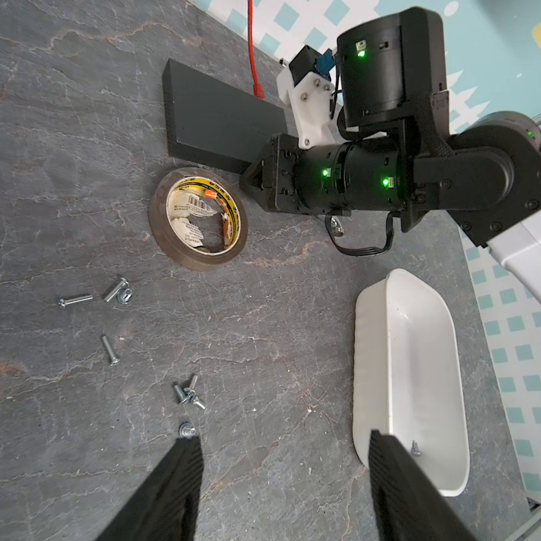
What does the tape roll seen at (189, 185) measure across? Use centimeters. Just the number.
10.0
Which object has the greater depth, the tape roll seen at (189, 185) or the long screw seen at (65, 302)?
tape roll
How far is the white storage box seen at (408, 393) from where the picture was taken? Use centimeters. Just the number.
46.1
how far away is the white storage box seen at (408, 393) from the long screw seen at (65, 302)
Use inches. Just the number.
17.1
